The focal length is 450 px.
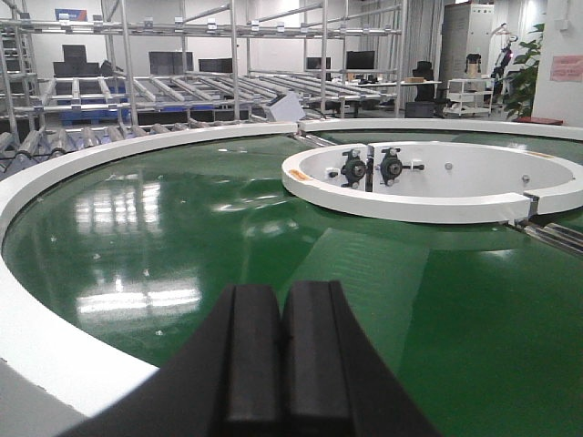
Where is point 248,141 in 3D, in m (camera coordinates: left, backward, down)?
(0.123, -1.475, -0.192)

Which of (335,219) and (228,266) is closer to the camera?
(228,266)

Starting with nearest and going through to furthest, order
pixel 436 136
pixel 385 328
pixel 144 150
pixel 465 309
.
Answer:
pixel 385 328 < pixel 465 309 < pixel 144 150 < pixel 436 136

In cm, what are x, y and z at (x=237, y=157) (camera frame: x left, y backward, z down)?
(13.2, -122.8, -11.5)

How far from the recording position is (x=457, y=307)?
0.479 m

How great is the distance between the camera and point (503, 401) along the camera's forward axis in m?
0.345

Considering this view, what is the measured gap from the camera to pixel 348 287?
1.724 feet

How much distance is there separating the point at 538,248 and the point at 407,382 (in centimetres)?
37.0

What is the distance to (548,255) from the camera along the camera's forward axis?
1.990 ft

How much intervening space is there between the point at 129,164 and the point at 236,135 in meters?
0.466

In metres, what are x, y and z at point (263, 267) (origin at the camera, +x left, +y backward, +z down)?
(0.028, -0.575, 0.086)

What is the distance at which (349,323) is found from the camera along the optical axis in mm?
103

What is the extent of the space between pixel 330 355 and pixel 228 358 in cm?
2.1

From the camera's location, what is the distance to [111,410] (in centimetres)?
7.6

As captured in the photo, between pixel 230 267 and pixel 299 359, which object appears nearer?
pixel 299 359

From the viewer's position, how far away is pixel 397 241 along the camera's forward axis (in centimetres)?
65.4

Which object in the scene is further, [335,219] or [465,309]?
[335,219]

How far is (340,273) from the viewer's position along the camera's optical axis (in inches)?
22.01

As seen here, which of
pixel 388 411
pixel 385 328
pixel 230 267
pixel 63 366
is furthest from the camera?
pixel 230 267

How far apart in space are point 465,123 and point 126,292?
1.484 meters

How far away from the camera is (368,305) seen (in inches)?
19.07

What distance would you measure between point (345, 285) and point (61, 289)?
1.079 ft
